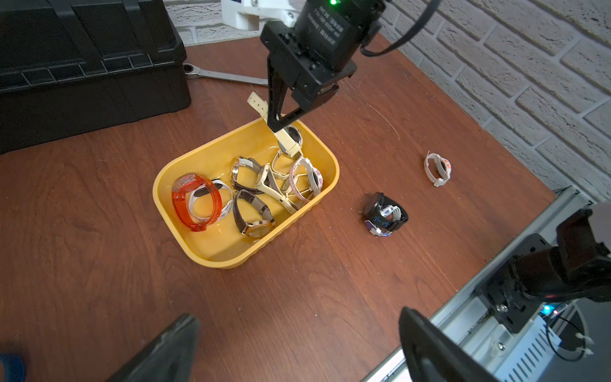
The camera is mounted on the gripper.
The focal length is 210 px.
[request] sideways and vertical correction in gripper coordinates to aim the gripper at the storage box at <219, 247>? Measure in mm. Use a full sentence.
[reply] To center the storage box at <219, 247> on the tool axis, the gripper moves 119 millimeters to the left and 116 millimeters down.
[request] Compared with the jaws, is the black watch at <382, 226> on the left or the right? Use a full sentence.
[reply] Relative to the gripper, the black watch at <382, 226> is on the right.
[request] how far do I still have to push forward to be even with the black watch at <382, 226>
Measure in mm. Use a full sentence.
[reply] Moving straight along its axis, the tool tip reaches the level of the black watch at <382, 226> after 224 millimeters.
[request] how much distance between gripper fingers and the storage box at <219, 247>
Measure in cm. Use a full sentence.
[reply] The distance separating the storage box at <219, 247> from the fingertips is 24.6 centimeters.
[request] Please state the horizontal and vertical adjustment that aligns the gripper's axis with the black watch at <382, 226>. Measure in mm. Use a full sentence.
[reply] Aligning the claw with the black watch at <382, 226> in the gripper's frame takes 131 millimeters to the right and 111 millimeters down.
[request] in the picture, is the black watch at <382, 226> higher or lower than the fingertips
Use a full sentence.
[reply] In the picture, the black watch at <382, 226> appears higher than the fingertips.
